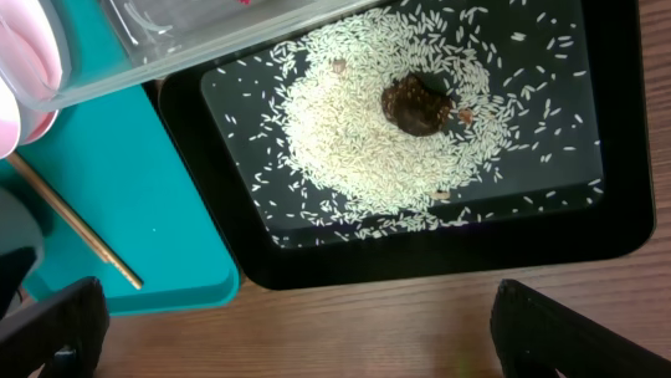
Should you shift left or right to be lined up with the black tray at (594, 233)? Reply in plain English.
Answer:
To bring the tool in line with the black tray at (594, 233), nudge it right.
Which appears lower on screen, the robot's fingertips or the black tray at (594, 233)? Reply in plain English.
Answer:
In the photo, the robot's fingertips appear lower than the black tray at (594, 233).
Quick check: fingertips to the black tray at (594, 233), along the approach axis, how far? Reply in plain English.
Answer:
In the pointing direction, the distance still to close between the jaws and the black tray at (594, 233) is 139 mm.
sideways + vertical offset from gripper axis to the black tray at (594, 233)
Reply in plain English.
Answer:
The alignment correction needed for the black tray at (594, 233) in the gripper frame is 188 mm right and 81 mm down.
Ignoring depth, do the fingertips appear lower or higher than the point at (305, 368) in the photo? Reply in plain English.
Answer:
The fingertips are higher in the photo.
